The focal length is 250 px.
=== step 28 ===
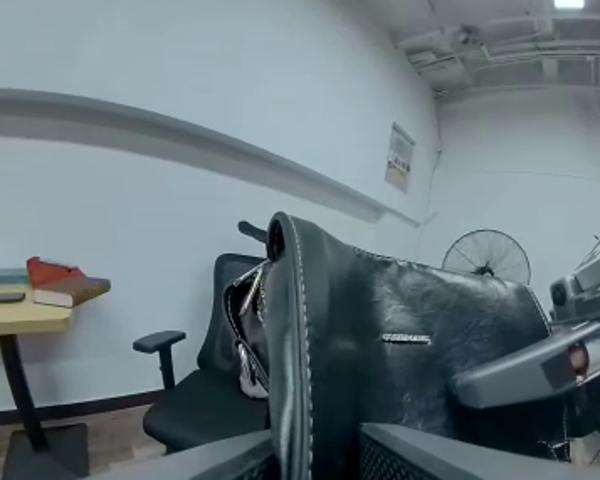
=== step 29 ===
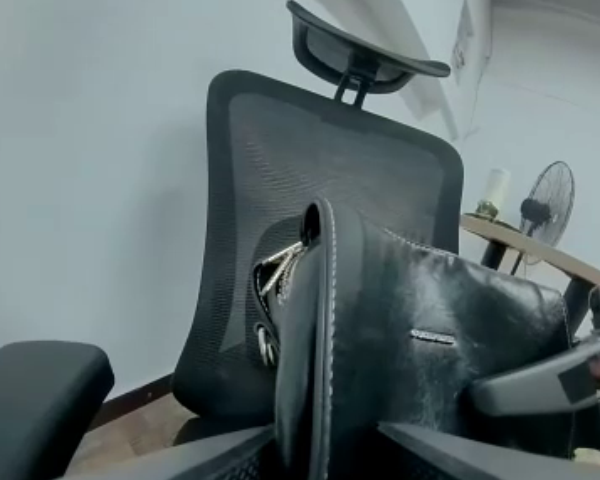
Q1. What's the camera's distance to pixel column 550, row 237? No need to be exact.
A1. 135 cm.

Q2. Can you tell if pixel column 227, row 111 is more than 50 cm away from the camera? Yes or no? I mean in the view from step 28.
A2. Yes.

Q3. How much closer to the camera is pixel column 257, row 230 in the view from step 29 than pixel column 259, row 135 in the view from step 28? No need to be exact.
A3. 97 cm.

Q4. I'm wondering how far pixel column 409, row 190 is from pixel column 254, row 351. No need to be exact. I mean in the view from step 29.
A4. 40 cm.

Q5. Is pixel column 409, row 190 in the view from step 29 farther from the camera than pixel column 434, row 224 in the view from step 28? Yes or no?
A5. No.

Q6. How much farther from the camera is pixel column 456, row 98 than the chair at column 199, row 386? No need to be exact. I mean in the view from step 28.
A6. 175 cm.

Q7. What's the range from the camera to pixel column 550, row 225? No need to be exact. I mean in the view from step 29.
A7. 135 cm.

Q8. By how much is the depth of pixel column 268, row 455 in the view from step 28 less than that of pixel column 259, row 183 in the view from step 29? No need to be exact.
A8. 33 cm.

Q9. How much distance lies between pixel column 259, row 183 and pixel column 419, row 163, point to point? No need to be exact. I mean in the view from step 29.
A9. 33 cm.

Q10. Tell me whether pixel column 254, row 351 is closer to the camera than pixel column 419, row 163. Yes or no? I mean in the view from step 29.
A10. Yes.

